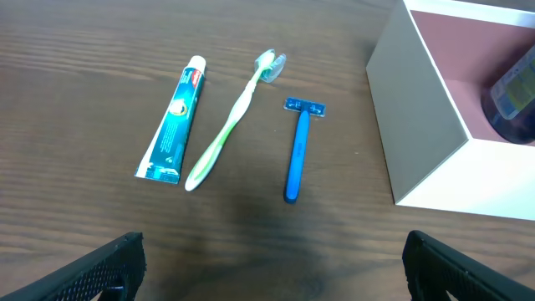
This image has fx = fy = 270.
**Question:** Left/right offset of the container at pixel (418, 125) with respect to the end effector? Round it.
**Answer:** 12cm right

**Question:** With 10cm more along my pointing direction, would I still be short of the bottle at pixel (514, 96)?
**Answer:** Yes

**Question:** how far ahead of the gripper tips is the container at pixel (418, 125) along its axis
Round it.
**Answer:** Approximately 13cm

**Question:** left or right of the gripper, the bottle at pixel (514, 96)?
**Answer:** Right

